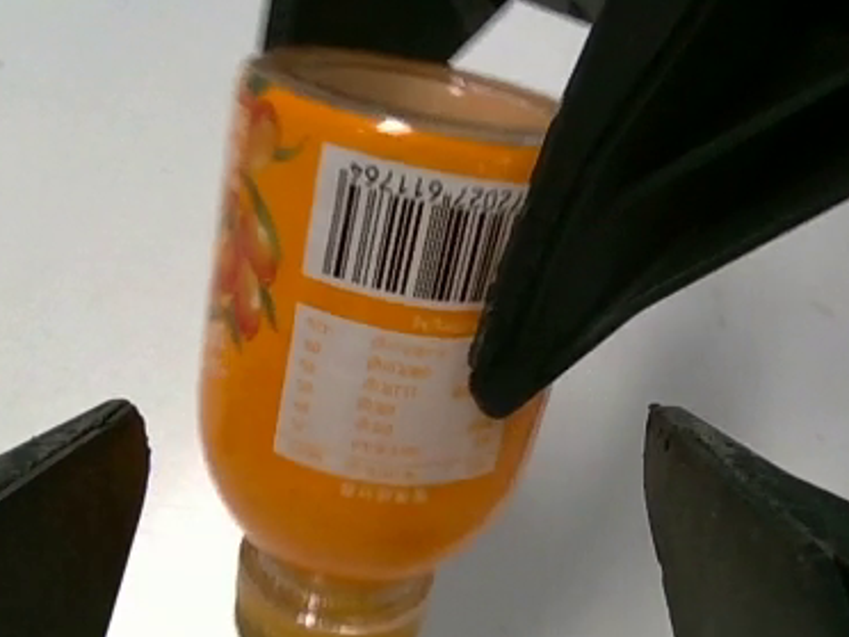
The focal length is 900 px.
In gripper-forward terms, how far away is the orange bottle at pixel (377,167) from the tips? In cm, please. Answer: ~1.5 cm
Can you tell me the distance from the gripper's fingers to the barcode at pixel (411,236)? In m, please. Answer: ~0.036 m
